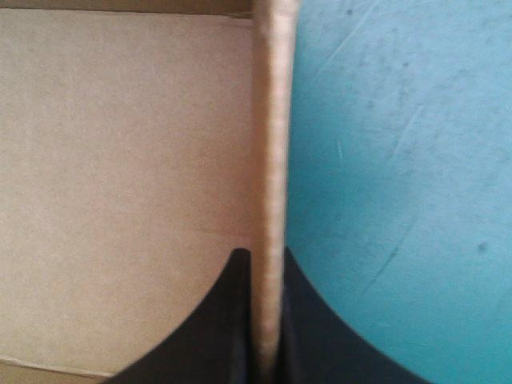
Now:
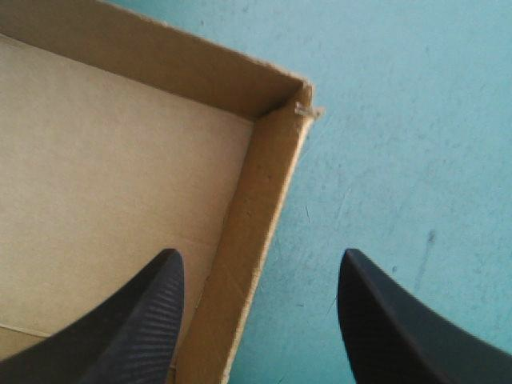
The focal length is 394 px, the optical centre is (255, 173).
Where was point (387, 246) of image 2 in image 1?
[478, 209]
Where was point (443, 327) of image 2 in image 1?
on the gripper
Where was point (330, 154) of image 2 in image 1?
[388, 44]
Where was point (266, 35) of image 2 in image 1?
out of view
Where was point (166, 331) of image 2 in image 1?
on the gripper
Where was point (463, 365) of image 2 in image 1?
on the gripper
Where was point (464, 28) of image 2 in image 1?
out of view
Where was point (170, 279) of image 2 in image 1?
on the gripper
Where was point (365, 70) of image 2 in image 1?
out of view
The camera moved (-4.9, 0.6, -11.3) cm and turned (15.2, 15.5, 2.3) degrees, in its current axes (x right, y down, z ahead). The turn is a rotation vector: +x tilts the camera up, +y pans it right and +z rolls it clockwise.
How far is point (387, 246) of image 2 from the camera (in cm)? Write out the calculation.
Same point in image 1: (478, 209)
Lens distortion: small
With the camera's turn undone = (478, 209) rotated by (-15.2, -15.5, -2.3) degrees = (364, 303)
Disparity in y = 303 - 246 = 57 px
Pixels from centre = 303 - 173 = 130 px
Depth = (focal length * move down - pixels from centre * move ahead) / disparity = (394 * 0.6 - 130 * (-11.3)) / 57 = (236.4 - (-1469)) / 57 = 1705.4 / 57 = 29.9 cm
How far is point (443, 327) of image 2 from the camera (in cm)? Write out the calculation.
Same point in image 1: it moves with the camera, so can't triangulate
Depth by eye: about 7.8 cm
